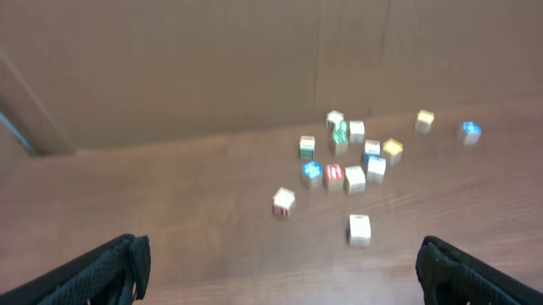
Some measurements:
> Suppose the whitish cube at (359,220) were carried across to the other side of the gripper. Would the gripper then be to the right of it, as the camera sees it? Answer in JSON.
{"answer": "yes"}
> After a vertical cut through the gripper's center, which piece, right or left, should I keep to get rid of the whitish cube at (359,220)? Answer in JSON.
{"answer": "left"}
